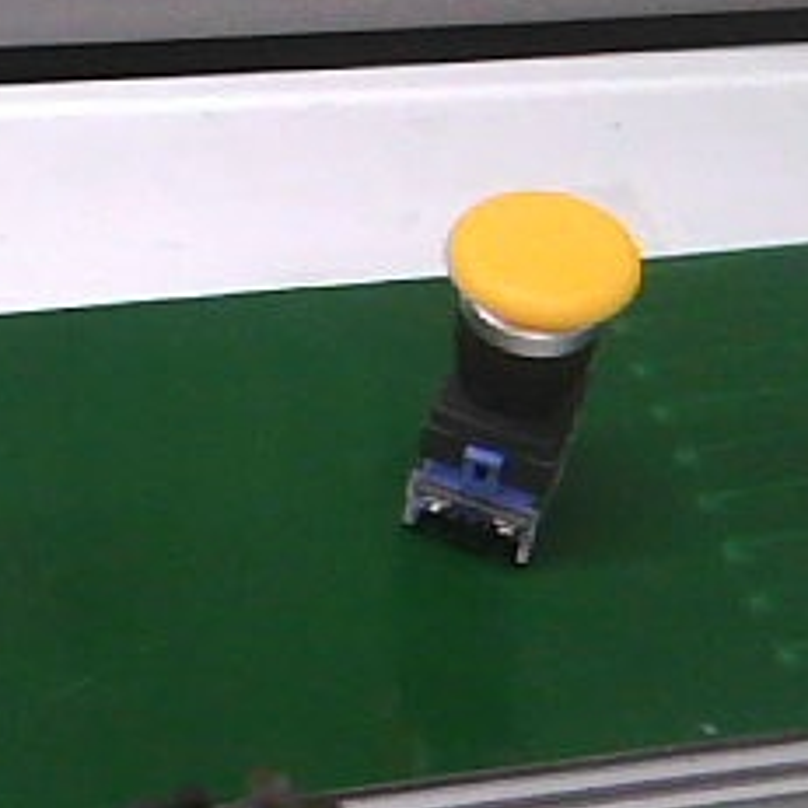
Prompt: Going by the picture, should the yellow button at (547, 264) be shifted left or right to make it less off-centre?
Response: left

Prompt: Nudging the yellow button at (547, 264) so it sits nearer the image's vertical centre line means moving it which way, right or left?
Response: left

